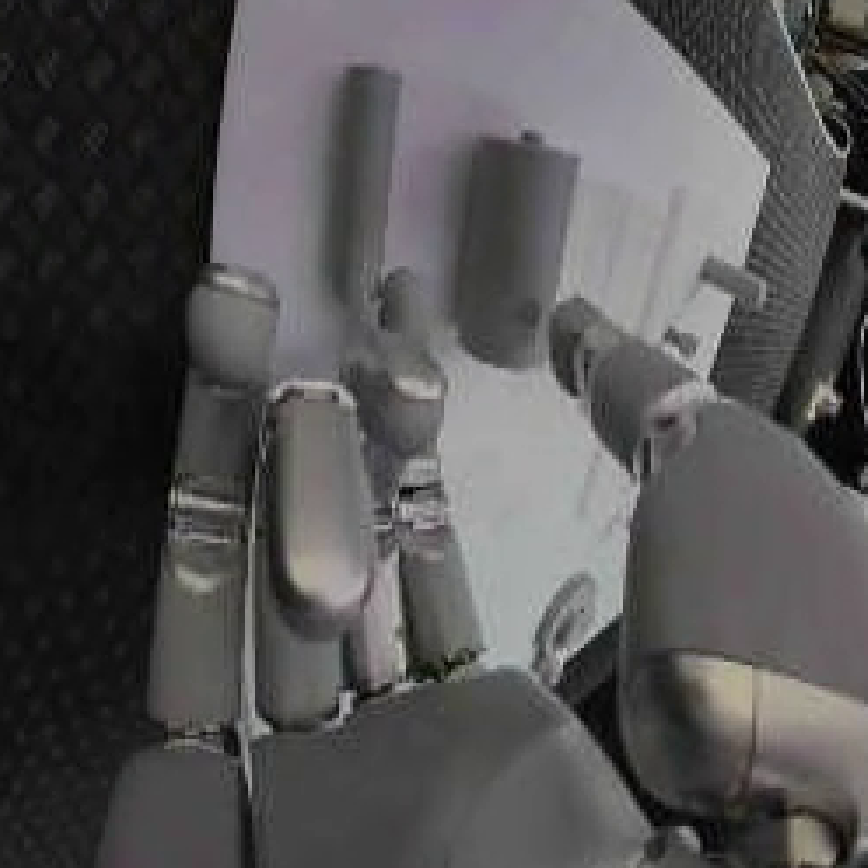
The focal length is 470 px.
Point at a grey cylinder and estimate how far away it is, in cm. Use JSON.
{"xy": [519, 190], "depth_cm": 13.7}
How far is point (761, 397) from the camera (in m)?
0.58
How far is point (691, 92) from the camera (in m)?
0.22
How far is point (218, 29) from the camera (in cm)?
9.1
